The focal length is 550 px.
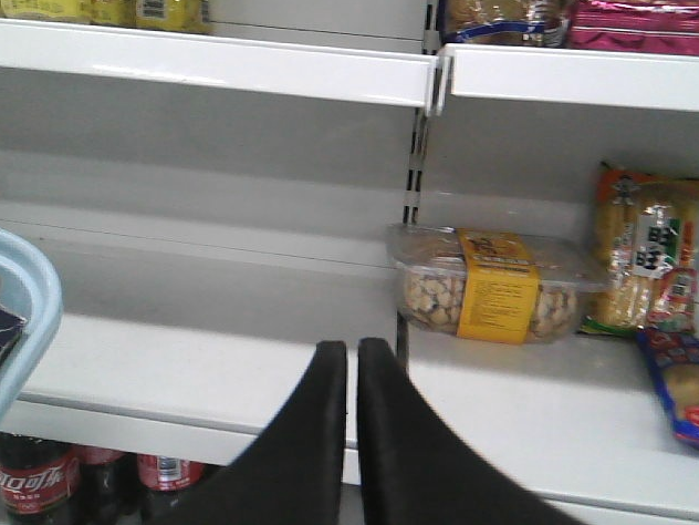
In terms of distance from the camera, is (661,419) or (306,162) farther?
(306,162)

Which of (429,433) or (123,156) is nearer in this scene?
(429,433)

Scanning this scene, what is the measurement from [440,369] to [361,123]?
1.068ft

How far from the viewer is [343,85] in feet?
1.115

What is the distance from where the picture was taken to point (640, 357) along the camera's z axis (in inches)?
24.35

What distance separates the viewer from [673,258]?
2.077 feet

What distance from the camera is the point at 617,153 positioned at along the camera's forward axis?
671 mm

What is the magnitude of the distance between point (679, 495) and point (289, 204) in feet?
1.730

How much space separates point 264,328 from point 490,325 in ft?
0.816

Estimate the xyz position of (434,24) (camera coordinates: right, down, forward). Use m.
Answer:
(0.101, -0.284, 0.648)

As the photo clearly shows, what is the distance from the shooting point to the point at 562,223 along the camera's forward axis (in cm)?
70.8

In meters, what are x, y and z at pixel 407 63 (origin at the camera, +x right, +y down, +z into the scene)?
(0.036, -0.123, 0.335)

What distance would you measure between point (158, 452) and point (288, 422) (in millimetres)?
428

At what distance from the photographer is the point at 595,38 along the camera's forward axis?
0.399m

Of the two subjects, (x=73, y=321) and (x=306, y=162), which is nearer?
(x=73, y=321)

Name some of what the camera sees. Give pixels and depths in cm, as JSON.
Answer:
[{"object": "shelf", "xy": [194, 372], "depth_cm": 52.6}]

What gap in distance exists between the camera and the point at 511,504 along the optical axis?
0.063 m

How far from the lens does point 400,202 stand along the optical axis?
72.4cm
